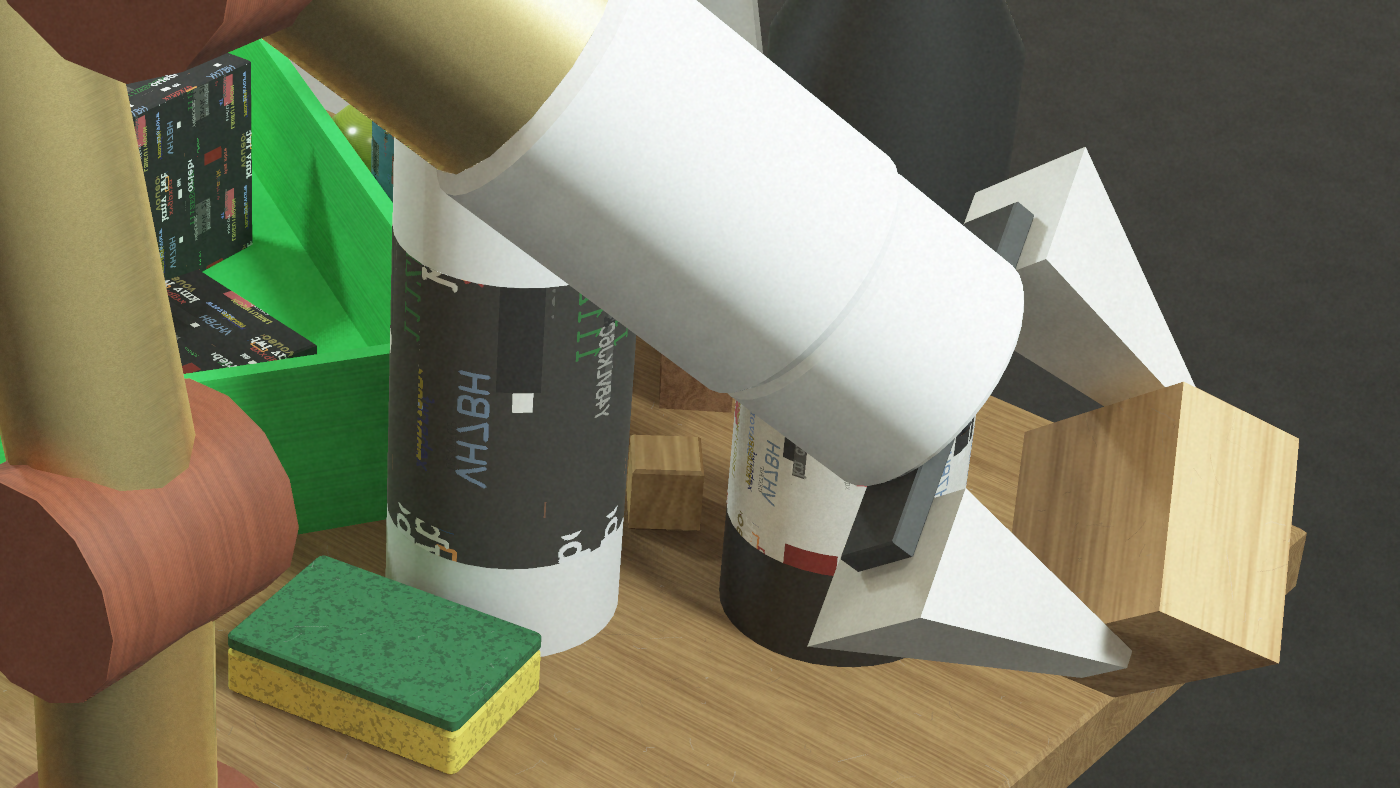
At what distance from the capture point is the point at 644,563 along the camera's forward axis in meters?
1.14

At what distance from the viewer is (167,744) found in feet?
2.89

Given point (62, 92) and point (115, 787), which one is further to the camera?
point (115, 787)

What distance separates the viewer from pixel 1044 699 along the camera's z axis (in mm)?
1077

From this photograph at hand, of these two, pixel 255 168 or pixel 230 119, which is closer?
pixel 230 119

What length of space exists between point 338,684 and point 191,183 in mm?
334

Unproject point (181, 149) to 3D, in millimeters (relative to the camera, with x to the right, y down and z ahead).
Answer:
(-222, -105, 1260)

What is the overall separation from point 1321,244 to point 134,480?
2.72 metres

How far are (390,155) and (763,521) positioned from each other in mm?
289

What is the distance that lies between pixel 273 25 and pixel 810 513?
0.54 metres

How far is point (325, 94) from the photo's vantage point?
2491 millimetres

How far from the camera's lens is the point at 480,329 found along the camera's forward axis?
1005mm

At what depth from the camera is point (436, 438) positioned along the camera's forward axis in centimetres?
103.4

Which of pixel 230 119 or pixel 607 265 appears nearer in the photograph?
pixel 607 265

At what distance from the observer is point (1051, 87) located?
3.73 m

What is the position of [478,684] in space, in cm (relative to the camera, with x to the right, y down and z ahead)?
(-7.7, 10.1, 101.8)

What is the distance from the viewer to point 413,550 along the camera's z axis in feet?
3.50

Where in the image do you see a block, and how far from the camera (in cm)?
[665, 483], 114.3 cm
